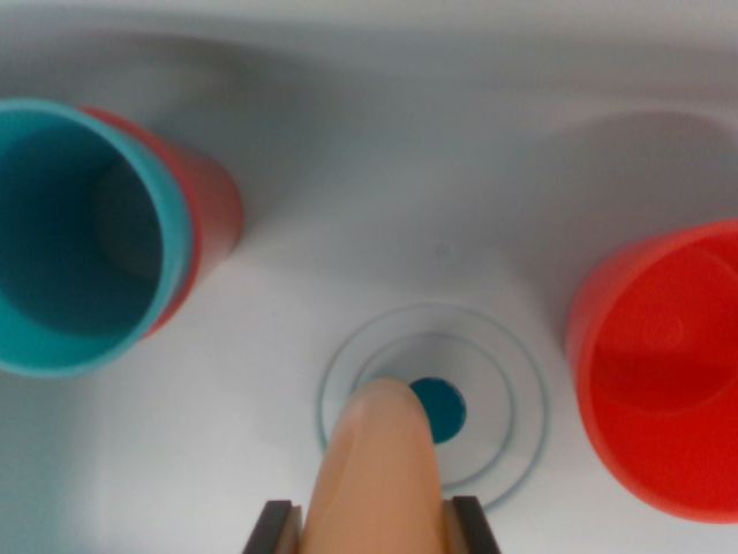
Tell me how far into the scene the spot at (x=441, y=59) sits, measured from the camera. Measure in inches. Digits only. 6.3
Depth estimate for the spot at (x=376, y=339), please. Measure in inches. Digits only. 7.1
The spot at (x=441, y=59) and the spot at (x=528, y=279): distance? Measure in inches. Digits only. 2.2
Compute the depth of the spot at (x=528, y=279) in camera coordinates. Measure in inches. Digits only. 6.9
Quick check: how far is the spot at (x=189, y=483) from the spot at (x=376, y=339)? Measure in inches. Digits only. 2.5
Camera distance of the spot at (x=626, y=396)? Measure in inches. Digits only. 6.8
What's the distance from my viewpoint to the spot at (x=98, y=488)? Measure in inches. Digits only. 7.3
